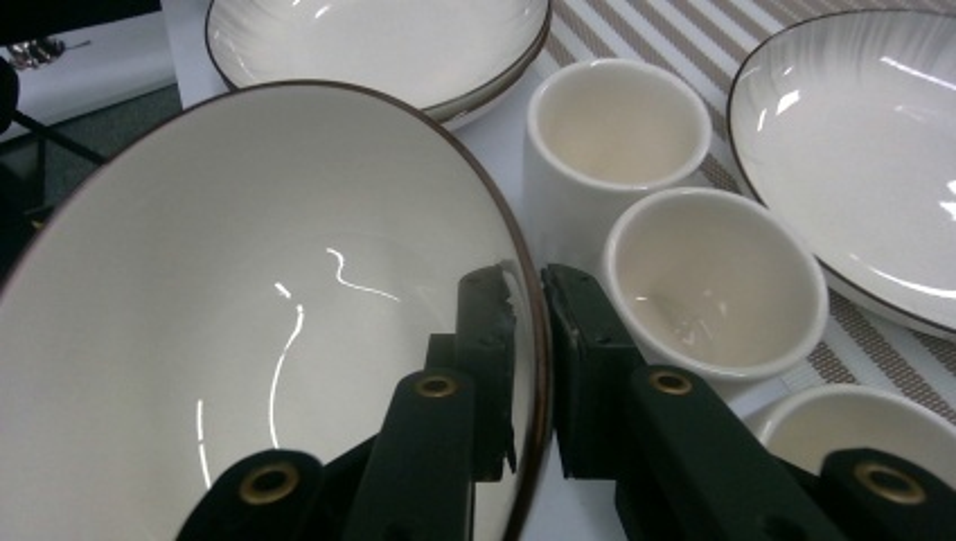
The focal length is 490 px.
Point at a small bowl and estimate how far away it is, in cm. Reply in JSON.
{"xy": [715, 287], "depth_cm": 17.6}
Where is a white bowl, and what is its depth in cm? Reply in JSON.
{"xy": [440, 52], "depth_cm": 28.4}
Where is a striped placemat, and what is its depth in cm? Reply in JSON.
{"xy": [695, 37], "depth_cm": 29.2}
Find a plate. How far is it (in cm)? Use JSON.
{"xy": [842, 113], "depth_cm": 25.0}
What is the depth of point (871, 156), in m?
0.24
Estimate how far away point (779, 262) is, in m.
0.15
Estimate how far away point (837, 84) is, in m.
0.26
